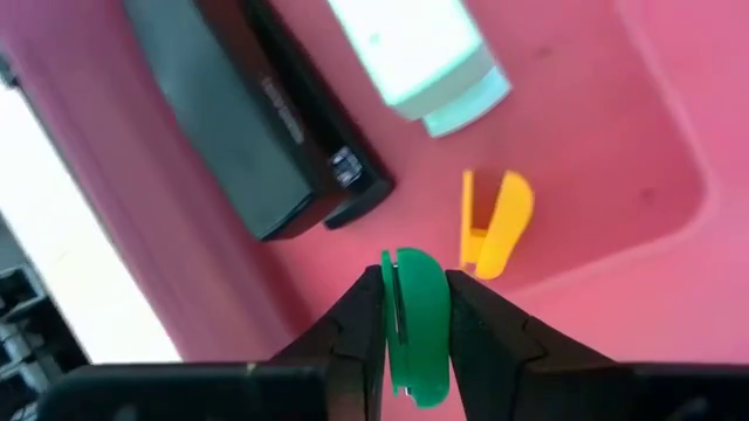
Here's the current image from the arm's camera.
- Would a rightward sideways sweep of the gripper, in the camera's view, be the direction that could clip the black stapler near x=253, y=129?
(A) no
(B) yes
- A
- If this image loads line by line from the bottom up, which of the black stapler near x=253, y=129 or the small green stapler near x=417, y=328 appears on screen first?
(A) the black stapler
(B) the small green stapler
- B
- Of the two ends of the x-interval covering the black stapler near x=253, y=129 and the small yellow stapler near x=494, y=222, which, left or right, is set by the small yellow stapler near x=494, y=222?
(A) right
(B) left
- A
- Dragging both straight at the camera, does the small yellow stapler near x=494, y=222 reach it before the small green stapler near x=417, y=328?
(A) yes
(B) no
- B
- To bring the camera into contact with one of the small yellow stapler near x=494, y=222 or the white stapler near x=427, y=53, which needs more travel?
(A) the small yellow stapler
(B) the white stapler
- A
